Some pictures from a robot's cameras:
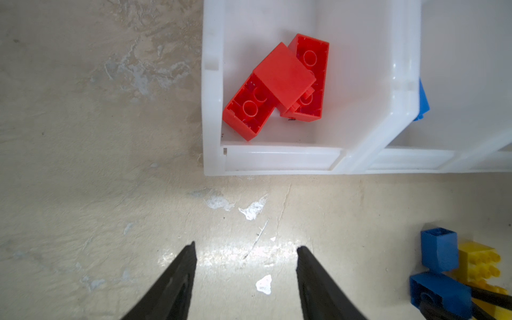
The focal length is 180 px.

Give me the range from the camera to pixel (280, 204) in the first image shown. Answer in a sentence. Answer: Seen from the camera, pixel (280, 204) in the first image shown lies at a depth of 6.9 in.
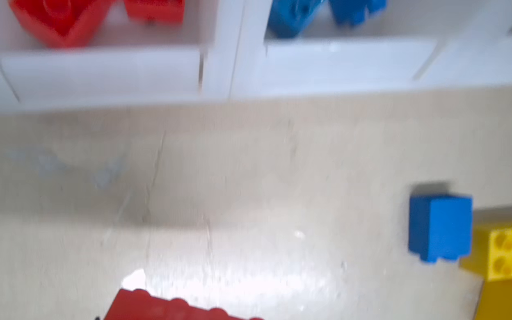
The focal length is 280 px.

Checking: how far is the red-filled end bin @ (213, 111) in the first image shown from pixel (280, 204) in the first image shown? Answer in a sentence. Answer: In the real scene, the red-filled end bin @ (213, 111) in the first image shown and pixel (280, 204) in the first image shown are separated by 4.6 in, point to point.
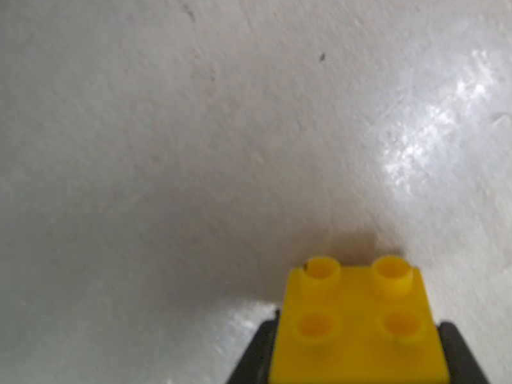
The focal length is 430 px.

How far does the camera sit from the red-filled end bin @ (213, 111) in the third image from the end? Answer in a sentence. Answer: The distance between the camera and the red-filled end bin @ (213, 111) in the third image from the end comes out to 3.6 in.
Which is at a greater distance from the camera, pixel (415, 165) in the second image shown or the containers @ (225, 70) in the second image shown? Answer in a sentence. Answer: Of the two, pixel (415, 165) in the second image shown and the containers @ (225, 70) in the second image shown, the farther is pixel (415, 165) in the second image shown.
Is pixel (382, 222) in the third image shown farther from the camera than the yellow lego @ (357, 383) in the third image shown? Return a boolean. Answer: True
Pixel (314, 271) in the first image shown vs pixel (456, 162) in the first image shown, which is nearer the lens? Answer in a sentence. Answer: When pixel (314, 271) in the first image shown and pixel (456, 162) in the first image shown are compared by distance to the camera, the closer is pixel (314, 271) in the first image shown.
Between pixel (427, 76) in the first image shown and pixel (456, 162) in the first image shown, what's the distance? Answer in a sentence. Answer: The distance of pixel (427, 76) in the first image shown from pixel (456, 162) in the first image shown is about 3.4 in.
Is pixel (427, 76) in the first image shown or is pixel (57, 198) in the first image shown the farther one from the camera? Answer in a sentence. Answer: Of pixel (427, 76) in the first image shown and pixel (57, 198) in the first image shown, the more remote from the camera is pixel (427, 76) in the first image shown.
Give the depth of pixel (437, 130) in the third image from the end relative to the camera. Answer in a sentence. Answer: Pixel (437, 130) in the third image from the end sits 7.1 in from the camera.
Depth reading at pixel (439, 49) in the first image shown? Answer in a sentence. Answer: The camera sees pixel (439, 49) in the first image shown at a depth of 7.1 in.
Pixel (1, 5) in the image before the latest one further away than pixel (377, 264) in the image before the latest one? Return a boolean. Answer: False
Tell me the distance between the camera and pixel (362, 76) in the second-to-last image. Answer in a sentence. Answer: The distance between the lens and pixel (362, 76) in the second-to-last image is 6.5 in.
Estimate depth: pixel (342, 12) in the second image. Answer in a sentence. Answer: The range from the camera to pixel (342, 12) in the second image is 7.4 in.
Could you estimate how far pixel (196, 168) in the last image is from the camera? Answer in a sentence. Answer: Looking through the camera, pixel (196, 168) in the last image is about 3.9 in away.
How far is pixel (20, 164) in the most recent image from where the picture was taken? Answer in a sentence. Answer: The z-distance from the camera to pixel (20, 164) in the most recent image is 4.0 in.
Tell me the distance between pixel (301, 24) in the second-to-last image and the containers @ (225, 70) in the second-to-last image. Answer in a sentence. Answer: Measured point to point, pixel (301, 24) in the second-to-last image and the containers @ (225, 70) in the second-to-last image are 2.6 in apart.
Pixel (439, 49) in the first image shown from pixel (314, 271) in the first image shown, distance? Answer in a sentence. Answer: distance from pixel (439, 49) in the first image shown to pixel (314, 271) in the first image shown is roughly 9.6 in
